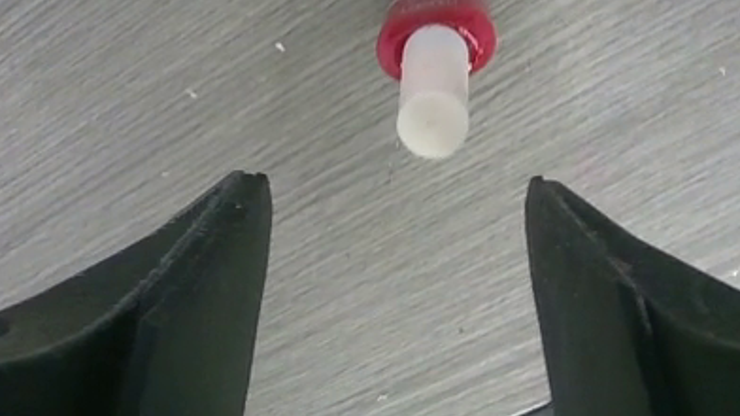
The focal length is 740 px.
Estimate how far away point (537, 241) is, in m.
0.136
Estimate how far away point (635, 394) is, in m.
0.080
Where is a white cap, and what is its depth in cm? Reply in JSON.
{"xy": [435, 84], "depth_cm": 15.1}
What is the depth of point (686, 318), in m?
0.076
